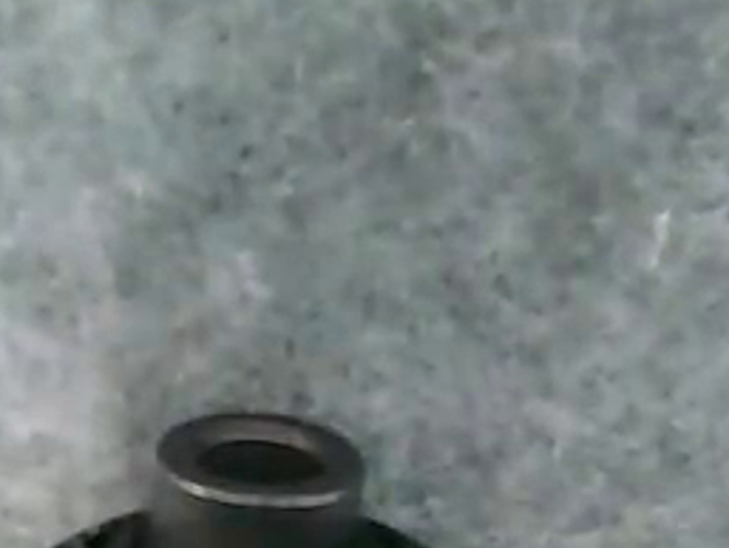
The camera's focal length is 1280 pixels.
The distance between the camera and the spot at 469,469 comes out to 12 centimeters.
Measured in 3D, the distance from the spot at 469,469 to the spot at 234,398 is 2 centimeters.
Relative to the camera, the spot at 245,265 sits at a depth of 11 centimeters.
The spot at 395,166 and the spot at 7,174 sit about 3 centimeters from each other.
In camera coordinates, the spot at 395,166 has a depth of 11 centimeters.
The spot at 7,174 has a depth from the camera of 11 centimeters.
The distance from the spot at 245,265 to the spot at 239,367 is 1 centimeter.
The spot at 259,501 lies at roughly 10 centimeters from the camera.
